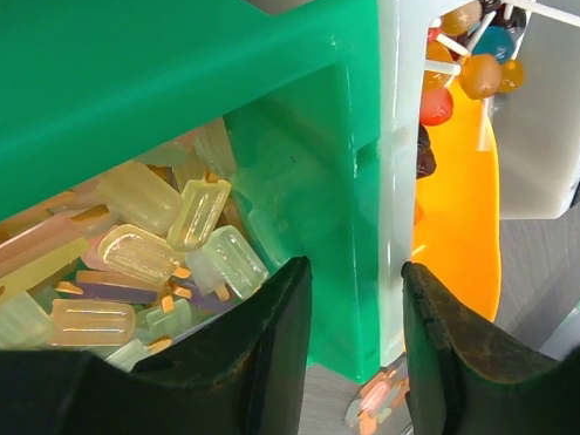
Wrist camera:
Question: From the camera's viewpoint, is the spot at 526,190 closer in than the spot at 395,383?
Answer: yes

Question: I want to know how far the spot at 304,354 is from the camera. Report lengths in m.
Answer: 0.126 m

Question: distance camera the spot at 523,26
Report lengths in m.
Answer: 0.176 m

Question: The spot at 308,195 — depth? Report lengths in m.
Answer: 0.130 m

Question: Which has the larger depth value, the spot at 369,252 or the spot at 341,62?
Answer: the spot at 369,252

